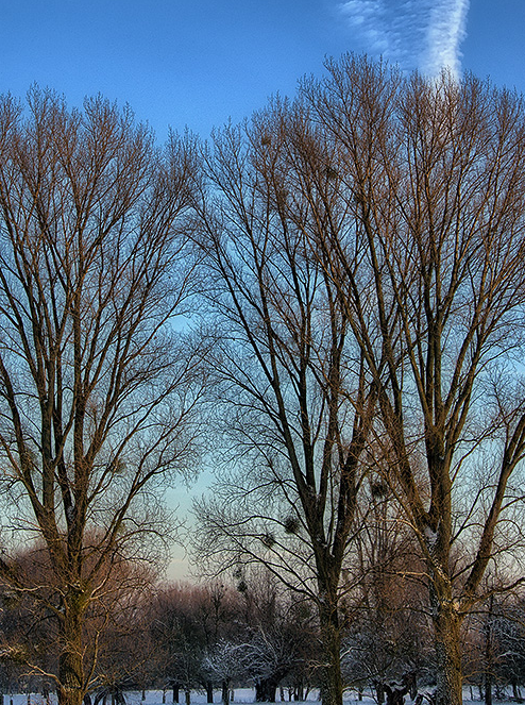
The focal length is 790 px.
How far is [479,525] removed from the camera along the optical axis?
17885 millimetres

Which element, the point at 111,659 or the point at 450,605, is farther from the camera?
the point at 111,659

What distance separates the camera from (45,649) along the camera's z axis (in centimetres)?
1820

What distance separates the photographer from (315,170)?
59.9 feet

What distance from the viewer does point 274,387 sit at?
1861 centimetres

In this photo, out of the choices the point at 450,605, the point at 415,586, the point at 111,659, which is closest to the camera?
the point at 450,605

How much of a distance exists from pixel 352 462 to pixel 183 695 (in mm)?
67920

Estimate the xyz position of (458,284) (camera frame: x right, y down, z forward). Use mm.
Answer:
(4484, -1568, 18110)

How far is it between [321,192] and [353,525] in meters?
7.60

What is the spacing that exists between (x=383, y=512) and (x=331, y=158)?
26.6ft

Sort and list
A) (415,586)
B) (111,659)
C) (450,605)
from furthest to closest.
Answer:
(111,659) → (415,586) → (450,605)

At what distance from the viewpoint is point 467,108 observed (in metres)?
17.9

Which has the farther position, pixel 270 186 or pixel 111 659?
pixel 111 659

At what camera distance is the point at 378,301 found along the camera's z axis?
18001 millimetres

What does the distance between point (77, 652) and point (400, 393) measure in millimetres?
8885

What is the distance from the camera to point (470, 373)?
712 inches

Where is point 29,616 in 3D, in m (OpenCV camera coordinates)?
(-6.15, 6.91, 21.48)

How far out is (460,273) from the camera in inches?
723

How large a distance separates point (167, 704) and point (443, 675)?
54948 mm

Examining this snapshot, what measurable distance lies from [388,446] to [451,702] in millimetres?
5666

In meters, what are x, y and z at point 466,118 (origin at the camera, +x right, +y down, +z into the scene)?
(4.63, -5.31, 17.70)
